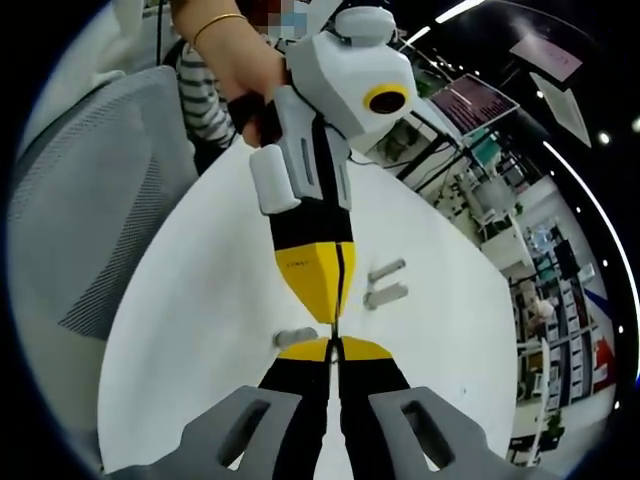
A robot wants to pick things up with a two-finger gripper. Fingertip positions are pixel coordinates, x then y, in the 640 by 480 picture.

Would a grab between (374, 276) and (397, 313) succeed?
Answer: Yes

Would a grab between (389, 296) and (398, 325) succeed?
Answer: No

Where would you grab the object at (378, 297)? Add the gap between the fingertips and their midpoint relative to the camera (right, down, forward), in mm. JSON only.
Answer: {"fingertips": [[381, 281], [392, 309]], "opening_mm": 40, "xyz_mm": [73, 66, 261]}

